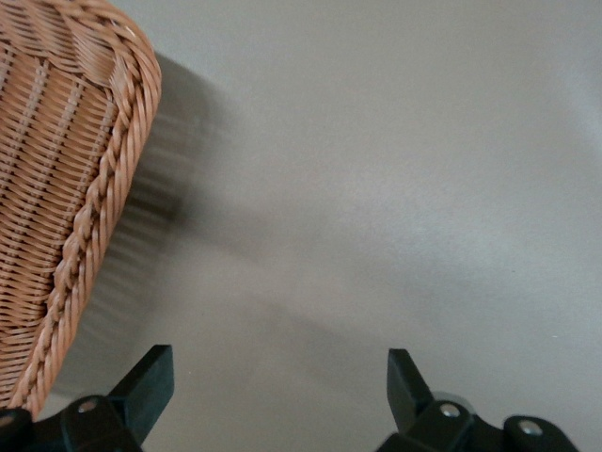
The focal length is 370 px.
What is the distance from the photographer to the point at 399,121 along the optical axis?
25.6 cm

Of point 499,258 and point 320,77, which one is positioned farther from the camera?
point 499,258

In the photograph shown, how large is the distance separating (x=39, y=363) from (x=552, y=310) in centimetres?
36.1

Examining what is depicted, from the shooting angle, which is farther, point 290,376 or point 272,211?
point 290,376

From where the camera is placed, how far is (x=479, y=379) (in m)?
0.302

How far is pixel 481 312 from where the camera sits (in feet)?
0.953

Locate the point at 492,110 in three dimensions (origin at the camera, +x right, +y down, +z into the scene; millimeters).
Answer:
(136, -86, 261)

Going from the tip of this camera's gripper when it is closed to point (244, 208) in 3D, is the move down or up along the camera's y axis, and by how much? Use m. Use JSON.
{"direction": "up", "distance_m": 0.077}

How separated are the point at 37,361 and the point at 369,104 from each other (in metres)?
0.252

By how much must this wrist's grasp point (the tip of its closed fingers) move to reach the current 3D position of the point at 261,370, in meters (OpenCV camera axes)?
(-0.022, 0.046, 0.116)

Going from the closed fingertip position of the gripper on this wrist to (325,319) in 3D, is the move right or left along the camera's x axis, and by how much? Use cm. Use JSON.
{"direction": "right", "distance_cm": 2.7}

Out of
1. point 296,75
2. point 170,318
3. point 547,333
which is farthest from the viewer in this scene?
point 547,333

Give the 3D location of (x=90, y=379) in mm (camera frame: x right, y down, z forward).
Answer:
(-157, 110, 266)

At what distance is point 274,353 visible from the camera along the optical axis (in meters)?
0.279

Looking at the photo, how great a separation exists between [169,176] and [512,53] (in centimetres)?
25.4

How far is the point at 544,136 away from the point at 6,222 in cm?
37.7

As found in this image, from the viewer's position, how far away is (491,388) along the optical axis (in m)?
0.305

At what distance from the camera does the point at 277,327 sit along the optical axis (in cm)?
27.5

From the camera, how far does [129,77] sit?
0.173 m

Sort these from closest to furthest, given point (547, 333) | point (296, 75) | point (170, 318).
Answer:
point (296, 75)
point (170, 318)
point (547, 333)

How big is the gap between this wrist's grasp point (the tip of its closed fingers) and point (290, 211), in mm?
121

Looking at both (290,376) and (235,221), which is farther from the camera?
(290,376)

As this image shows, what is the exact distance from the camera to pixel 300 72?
0.796 ft

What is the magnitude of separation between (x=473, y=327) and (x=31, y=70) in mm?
356

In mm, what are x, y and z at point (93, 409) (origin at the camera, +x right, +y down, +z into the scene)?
(-61, 52, 105)

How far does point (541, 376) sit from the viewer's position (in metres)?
0.308

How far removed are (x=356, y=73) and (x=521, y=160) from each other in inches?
5.50
